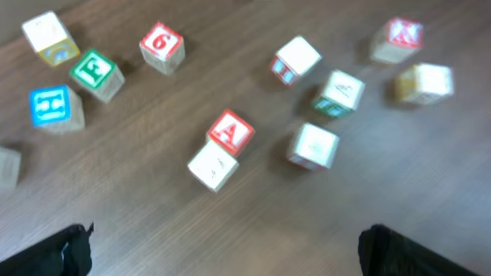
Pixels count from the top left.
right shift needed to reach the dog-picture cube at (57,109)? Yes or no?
No.
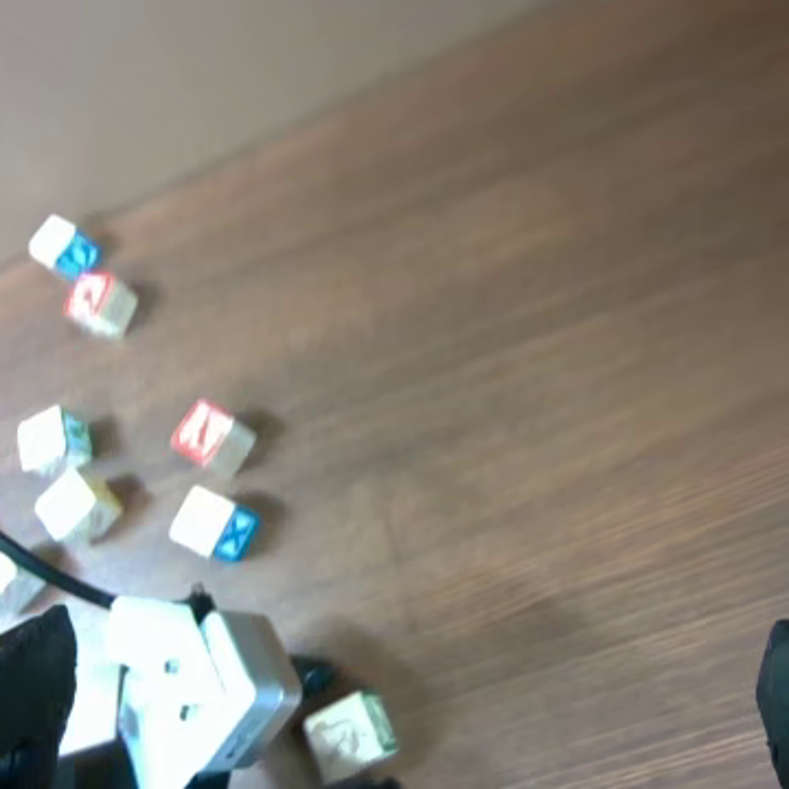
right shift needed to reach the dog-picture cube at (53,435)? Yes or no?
No.
